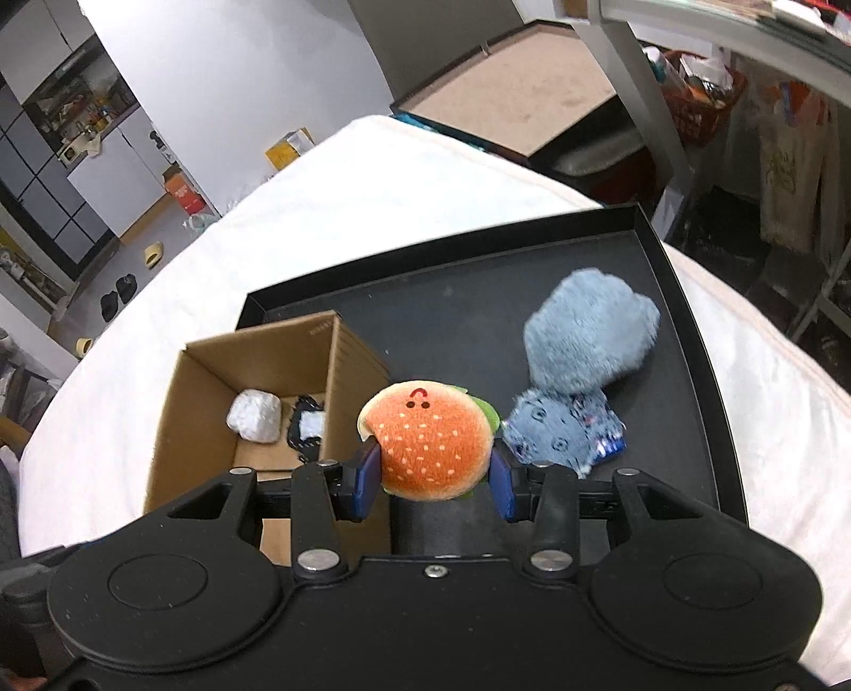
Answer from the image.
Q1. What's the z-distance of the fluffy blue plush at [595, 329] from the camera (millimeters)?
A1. Approximately 220 millimeters.

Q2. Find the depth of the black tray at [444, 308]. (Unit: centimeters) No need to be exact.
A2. Approximately 35 centimeters.

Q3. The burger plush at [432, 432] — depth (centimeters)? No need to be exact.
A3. Approximately 13 centimeters.

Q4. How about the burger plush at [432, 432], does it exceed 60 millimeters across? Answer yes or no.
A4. No.

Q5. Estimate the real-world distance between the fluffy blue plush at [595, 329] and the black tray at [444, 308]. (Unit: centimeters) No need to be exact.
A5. Approximately 15 centimeters.

